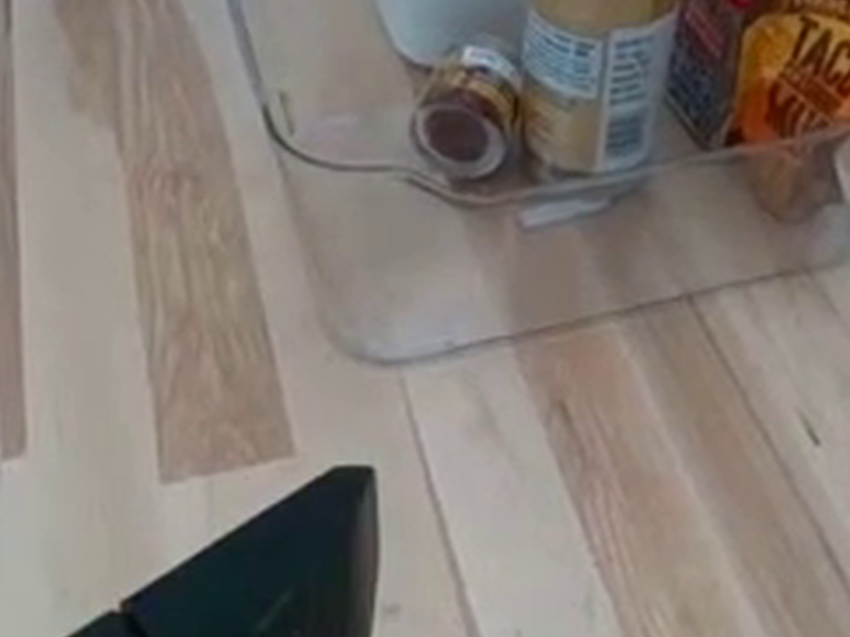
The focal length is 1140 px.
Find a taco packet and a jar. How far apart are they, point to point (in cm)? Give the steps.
Taco packet: at (827, 43), depth ~ 42.8 cm
Jar: at (599, 26), depth ~ 41.9 cm
Gap in the image plane ~ 8.7 cm
Depth gap = 42.8 - 41.9 = 0.9 cm
Distance = sqrt(gap in the image plane**2 + depth gap**2) = sqrt(8.7**2 + 0.9**2) = 8.7 cm
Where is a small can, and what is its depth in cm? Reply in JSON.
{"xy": [466, 117], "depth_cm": 47.3}
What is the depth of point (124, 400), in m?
0.414
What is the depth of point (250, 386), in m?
0.420
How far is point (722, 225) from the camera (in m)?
0.428
